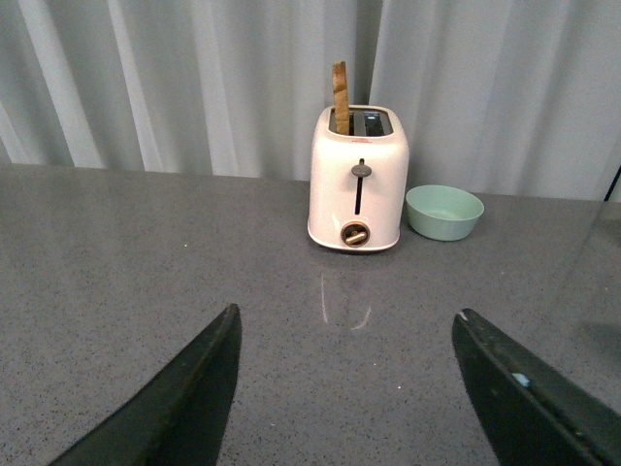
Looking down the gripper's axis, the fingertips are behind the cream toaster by 36.1 cm.
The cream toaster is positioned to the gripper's right.
